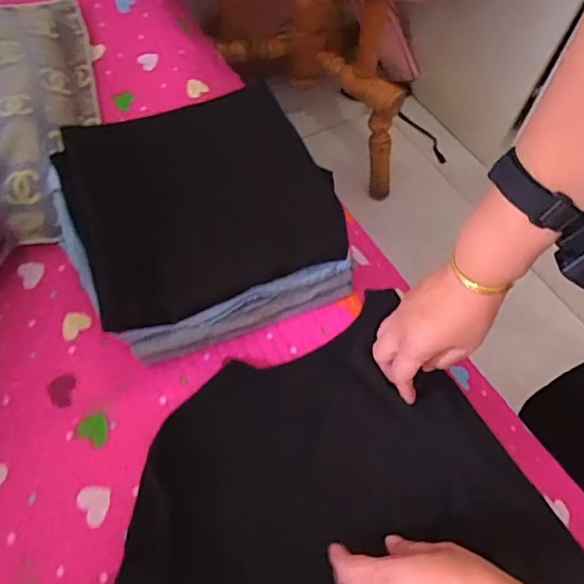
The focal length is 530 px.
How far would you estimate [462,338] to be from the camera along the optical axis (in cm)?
44.5

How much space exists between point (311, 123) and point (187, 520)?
1.08 m

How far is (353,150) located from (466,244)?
947 mm

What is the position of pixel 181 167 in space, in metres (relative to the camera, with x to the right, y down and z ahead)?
(-0.113, -0.127, 0.537)

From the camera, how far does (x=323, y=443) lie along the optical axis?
501 millimetres

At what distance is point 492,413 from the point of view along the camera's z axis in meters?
0.59

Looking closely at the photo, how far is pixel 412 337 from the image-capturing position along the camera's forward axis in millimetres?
455

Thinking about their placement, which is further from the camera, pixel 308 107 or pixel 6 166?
pixel 308 107

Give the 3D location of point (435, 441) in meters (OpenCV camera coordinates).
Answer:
(0.134, 0.141, 0.502)

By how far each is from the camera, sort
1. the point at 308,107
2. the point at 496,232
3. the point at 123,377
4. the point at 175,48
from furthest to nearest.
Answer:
the point at 308,107 → the point at 175,48 → the point at 123,377 → the point at 496,232

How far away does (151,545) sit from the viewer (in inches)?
17.18

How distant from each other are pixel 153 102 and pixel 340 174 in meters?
0.63

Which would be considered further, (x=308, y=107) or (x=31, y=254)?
(x=308, y=107)

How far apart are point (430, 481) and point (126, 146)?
43.5 cm

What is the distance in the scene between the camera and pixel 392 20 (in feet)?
3.54

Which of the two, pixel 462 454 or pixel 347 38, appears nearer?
pixel 462 454

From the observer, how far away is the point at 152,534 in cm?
44.1

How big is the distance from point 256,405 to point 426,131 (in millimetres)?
1005

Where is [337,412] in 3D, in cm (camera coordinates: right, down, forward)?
(4.4, 11.6, 51.3)

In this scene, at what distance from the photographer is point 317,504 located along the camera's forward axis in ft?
1.55

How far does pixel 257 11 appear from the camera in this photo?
1.08 metres

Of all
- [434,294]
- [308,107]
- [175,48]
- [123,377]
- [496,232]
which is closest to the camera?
[496,232]

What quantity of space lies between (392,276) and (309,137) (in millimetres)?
764
